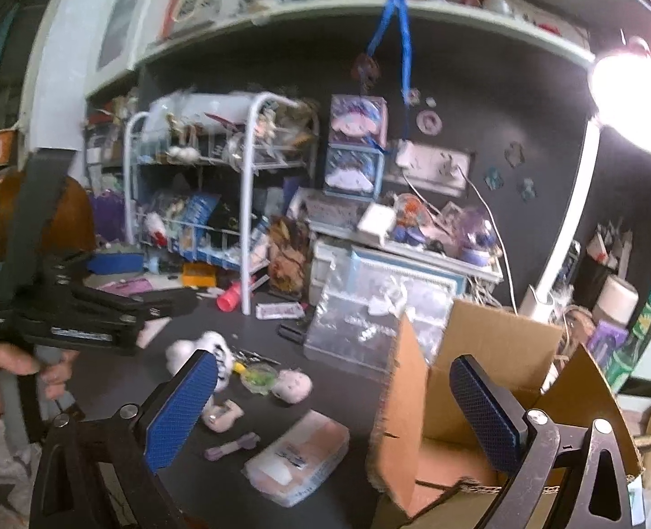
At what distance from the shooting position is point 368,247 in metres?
0.46

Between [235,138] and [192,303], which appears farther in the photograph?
[235,138]

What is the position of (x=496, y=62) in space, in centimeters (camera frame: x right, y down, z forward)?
(30.7, -37.4, 33.5)

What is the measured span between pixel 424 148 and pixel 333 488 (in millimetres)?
603

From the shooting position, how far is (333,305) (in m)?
0.41

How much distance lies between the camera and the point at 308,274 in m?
0.52

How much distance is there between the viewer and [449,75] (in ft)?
1.43

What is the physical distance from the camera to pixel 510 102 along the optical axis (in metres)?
0.41

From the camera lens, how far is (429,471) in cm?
22.3

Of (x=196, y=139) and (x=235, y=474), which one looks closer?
(x=235, y=474)

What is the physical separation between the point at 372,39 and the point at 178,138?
1.251ft

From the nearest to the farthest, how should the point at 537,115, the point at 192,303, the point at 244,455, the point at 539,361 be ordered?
the point at 192,303, the point at 539,361, the point at 244,455, the point at 537,115

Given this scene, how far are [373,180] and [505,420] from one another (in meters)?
0.43

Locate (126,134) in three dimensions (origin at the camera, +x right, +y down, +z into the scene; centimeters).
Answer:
(-43.2, -28.7, 44.2)

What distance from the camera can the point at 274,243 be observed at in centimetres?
51.9

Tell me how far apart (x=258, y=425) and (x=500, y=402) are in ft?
0.94

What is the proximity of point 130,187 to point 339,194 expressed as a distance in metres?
0.47

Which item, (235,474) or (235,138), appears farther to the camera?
(235,138)

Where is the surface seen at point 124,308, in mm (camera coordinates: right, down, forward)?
(-112, 23, 124)

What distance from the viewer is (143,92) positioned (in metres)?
0.47

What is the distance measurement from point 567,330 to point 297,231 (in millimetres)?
562

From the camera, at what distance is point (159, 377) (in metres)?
0.31

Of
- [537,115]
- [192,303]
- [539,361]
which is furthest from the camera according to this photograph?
[537,115]
